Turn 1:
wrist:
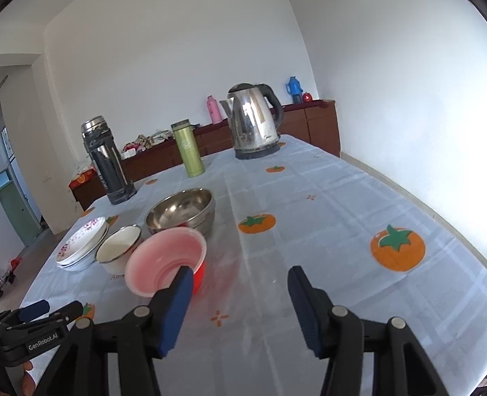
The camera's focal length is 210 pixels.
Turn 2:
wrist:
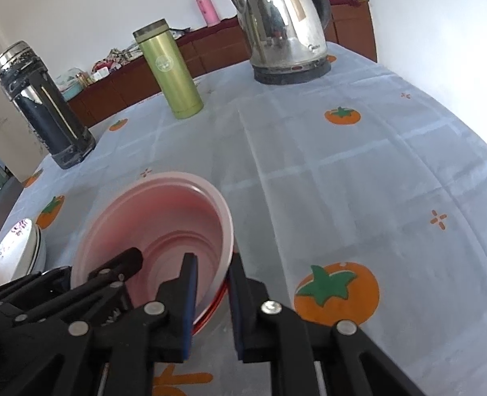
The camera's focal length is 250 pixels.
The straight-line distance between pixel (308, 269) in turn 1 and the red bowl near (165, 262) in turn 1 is 204 mm.
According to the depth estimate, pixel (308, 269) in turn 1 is 240 mm from the camera.
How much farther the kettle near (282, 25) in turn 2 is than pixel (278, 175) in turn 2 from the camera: 91 mm.
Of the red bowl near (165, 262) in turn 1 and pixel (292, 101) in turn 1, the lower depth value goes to the red bowl near (165, 262) in turn 1.
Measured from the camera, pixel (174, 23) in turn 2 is 1866 mm away.
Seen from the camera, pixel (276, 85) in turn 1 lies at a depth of 2462 mm.
